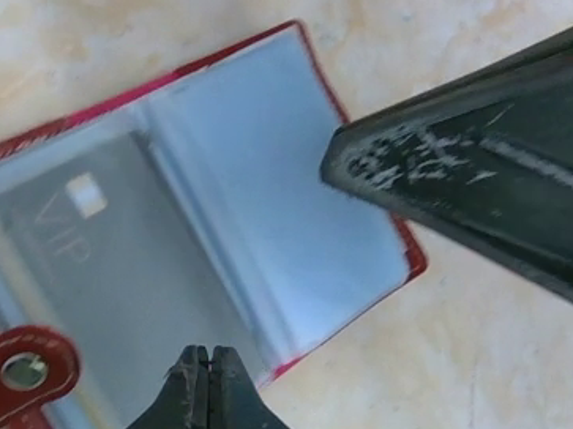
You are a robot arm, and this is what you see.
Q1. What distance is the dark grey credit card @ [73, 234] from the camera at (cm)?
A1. Its depth is about 17.9 centimeters.

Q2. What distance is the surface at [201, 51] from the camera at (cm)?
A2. Its depth is about 23.9 centimeters.

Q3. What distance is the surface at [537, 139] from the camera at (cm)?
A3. Its depth is about 15.8 centimeters.

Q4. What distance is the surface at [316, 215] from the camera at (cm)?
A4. Its depth is about 23.9 centimeters.

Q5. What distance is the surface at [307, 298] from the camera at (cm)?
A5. Its depth is about 22.5 centimeters.

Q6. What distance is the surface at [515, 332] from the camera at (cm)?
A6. Its depth is about 32.4 centimeters.

